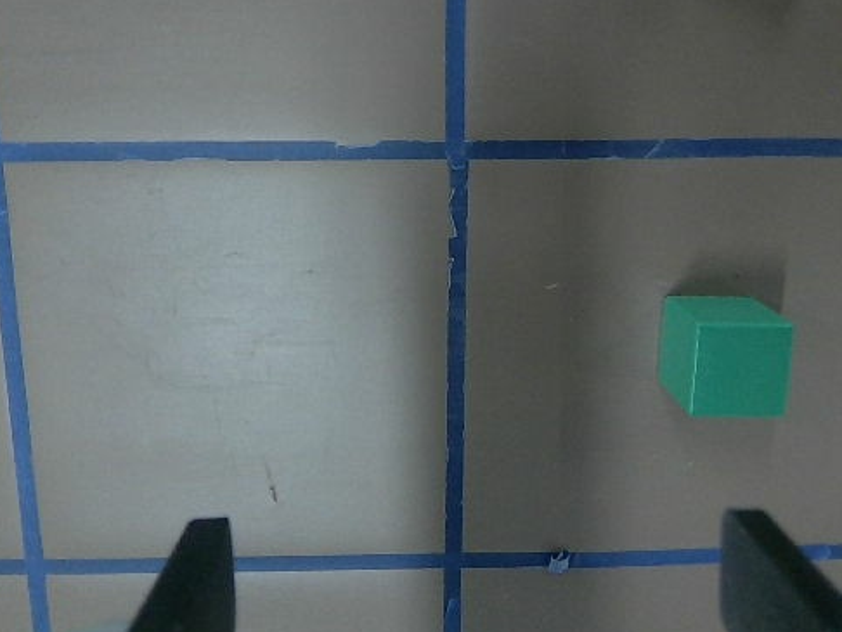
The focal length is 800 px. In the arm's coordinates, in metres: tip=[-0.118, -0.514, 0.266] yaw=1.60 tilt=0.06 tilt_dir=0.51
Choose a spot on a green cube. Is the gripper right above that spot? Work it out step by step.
Green cube: pixel (725, 357)
Spot straight below the gripper: (420, 265)
Gap right in the image ≈ 0.146 m
Gap up in the image ≈ -0.039 m
Image right, in the arm's axes = (cos(yaw), sin(yaw)) = (cos(1.60), sin(1.60)) = (-0.029, 1.000)
Image up, in the arm's axes = (-sin(yaw), cos(yaw)) = (-1.000, -0.029)
Move = gap right · image right + gap up · image up = 0.146 · (-0.029, 1.000) + (-0.039) · (-1.000, -0.029) = (0.035, 0.147) m
Target = tip + move = (-0.118, -0.514) + (0.035, 0.147) = (-0.083, -0.367) m
Distance to move = √(0.035² + 0.147²) = 0.151 m
Lined up (within 0.02 m)? 0.151 ≥ 0.02, so no
